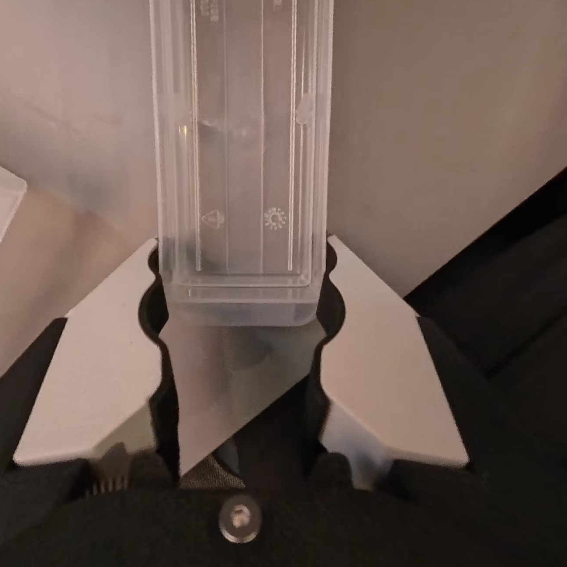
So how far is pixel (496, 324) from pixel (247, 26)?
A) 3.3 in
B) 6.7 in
B) 6.7 in
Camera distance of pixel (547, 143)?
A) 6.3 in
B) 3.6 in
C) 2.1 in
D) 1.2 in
A) 6.3 in
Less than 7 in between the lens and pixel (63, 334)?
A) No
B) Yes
B) Yes
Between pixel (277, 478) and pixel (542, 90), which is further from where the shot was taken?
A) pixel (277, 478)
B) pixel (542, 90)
A) pixel (277, 478)
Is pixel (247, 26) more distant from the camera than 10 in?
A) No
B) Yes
A) No
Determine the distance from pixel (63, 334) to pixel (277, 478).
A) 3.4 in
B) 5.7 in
B) 5.7 in
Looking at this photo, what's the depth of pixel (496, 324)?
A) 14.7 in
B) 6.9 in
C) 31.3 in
B) 6.9 in
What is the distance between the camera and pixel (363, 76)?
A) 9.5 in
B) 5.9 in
B) 5.9 in
